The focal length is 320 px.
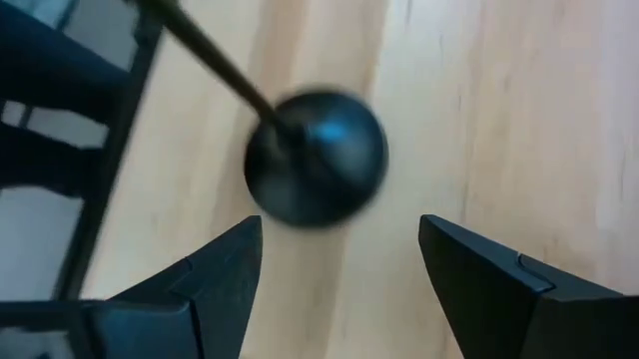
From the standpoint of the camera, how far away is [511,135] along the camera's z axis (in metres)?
0.133

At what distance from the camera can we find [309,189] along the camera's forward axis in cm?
14.1

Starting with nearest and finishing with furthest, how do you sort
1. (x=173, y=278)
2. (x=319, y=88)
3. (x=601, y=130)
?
1. (x=173, y=278)
2. (x=601, y=130)
3. (x=319, y=88)

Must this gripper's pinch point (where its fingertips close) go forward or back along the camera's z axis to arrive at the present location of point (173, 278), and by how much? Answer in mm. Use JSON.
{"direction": "back", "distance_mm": 45}

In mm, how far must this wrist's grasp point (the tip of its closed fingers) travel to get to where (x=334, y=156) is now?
40

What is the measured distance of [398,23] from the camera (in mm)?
161

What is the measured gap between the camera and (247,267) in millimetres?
87

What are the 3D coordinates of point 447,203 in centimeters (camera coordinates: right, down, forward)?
(5.4, 1.1, 13.4)

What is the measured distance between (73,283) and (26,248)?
46 millimetres

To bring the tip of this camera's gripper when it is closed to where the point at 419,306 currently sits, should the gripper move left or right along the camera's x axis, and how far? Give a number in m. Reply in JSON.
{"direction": "right", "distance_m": 0.030}

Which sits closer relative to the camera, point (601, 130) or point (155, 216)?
point (601, 130)

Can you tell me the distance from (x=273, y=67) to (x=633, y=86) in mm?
157

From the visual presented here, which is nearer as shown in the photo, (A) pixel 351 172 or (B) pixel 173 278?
(B) pixel 173 278

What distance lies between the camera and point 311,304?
0.459 ft

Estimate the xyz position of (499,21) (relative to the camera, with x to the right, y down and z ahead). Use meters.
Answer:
(0.083, -0.071, 0.146)

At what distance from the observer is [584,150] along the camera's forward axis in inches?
4.88

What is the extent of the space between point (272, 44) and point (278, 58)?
1.1 cm

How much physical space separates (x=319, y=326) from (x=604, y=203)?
11.9 centimetres

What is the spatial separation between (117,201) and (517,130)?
20.8 cm

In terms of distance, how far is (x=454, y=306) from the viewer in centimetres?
8.7

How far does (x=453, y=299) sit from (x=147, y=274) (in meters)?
0.150

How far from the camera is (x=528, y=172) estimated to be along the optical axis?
128 millimetres

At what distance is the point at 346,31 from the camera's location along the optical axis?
0.168 metres

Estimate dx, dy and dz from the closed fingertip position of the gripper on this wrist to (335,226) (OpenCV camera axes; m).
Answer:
(-0.002, 0.003, 0.036)

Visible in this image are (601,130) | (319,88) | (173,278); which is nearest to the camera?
(173,278)

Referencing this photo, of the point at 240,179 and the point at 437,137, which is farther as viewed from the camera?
the point at 240,179

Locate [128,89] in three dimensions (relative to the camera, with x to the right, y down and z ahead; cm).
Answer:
(-12.0, -5.6, 20.5)
